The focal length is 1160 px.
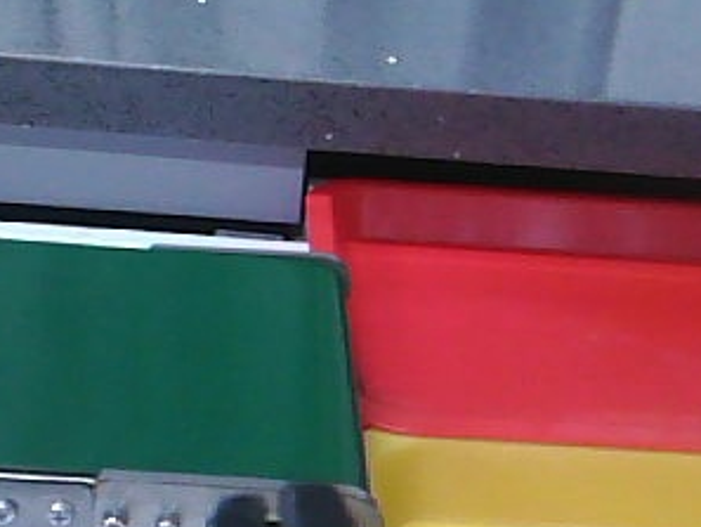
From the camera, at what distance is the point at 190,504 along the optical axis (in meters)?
0.320

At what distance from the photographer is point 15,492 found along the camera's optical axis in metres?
0.316

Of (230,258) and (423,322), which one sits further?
(423,322)

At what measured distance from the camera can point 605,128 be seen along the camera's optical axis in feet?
2.018

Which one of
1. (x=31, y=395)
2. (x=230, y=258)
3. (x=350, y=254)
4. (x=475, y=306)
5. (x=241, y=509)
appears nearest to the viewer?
(x=241, y=509)

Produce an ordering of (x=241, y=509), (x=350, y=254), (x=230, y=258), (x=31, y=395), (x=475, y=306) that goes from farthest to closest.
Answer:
(x=350, y=254), (x=475, y=306), (x=230, y=258), (x=31, y=395), (x=241, y=509)

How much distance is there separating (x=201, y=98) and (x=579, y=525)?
0.297 metres

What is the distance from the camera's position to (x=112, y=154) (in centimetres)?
62.9

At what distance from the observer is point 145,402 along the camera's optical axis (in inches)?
13.94

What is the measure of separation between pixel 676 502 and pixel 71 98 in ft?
1.171

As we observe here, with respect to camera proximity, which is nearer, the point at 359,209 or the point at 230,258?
the point at 230,258

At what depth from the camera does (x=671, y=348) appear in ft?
1.861

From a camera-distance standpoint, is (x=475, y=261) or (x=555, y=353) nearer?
(x=555, y=353)

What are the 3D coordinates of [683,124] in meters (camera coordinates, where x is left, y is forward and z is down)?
(-0.171, 0.615, -0.072)

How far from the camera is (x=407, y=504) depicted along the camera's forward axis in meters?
0.424

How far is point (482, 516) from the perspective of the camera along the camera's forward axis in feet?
1.400

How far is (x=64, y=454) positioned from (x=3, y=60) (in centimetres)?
32.6

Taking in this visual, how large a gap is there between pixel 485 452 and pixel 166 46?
324 mm

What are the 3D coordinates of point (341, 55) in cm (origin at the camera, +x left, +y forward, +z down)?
(0.6, 65.7, -11.7)

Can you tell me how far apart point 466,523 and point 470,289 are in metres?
0.198

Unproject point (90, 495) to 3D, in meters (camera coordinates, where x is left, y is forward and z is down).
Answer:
(0.072, 0.317, 0.064)

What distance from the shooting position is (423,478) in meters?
0.424

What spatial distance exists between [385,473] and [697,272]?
0.299 meters
